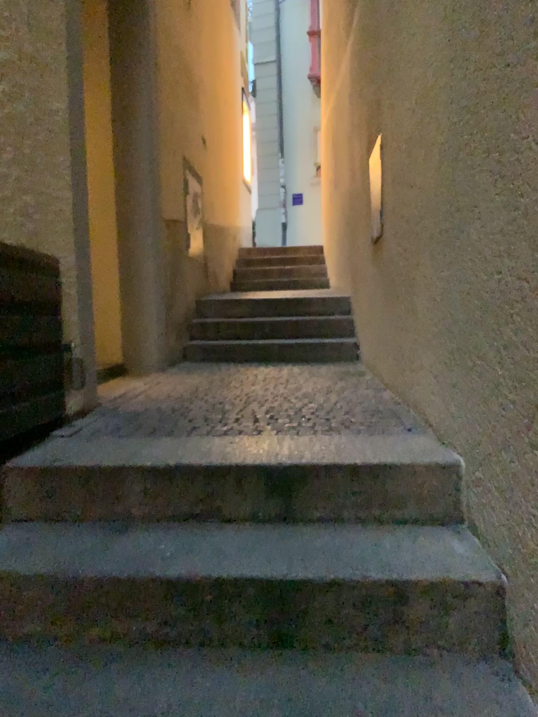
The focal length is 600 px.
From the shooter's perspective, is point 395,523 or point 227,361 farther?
point 227,361

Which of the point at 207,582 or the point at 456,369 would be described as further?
the point at 456,369

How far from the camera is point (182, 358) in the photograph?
457cm

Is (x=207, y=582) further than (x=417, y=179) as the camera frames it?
No

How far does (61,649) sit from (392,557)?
81 cm

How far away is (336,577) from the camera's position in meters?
1.40

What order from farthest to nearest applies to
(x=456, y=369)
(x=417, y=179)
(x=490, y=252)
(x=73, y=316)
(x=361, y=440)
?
(x=73, y=316) > (x=417, y=179) > (x=361, y=440) > (x=456, y=369) > (x=490, y=252)

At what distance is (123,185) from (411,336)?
248cm

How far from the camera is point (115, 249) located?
4.07 meters

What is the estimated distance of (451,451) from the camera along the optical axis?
175 cm

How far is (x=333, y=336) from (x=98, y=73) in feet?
8.30

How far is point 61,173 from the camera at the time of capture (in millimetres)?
2279

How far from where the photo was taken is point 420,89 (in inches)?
81.8

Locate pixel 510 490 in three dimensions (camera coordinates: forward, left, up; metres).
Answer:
(1.33, -0.53, -0.31)

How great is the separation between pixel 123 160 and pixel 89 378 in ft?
7.01

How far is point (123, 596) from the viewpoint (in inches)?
55.1

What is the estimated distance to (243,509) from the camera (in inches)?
65.9

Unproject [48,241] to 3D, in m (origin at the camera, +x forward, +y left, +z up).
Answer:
(2.12, 0.78, 0.39)

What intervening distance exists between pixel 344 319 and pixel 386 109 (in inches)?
88.4

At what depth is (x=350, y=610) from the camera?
134 cm

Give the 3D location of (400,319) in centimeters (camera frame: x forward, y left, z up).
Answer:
(263, -58, 14)

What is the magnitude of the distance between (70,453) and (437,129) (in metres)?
1.53

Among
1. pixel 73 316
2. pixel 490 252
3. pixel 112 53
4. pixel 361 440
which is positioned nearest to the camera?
pixel 490 252
